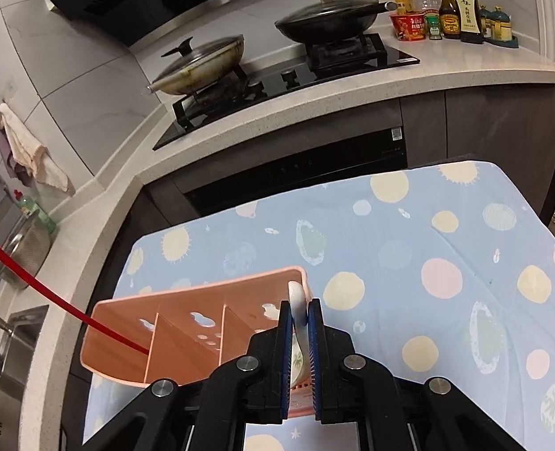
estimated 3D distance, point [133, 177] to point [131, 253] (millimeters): 250
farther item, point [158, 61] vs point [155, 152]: point [158, 61]
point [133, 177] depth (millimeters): 640
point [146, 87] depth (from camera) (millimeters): 976
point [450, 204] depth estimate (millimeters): 295
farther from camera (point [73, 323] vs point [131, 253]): point [131, 253]
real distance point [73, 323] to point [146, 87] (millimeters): 992
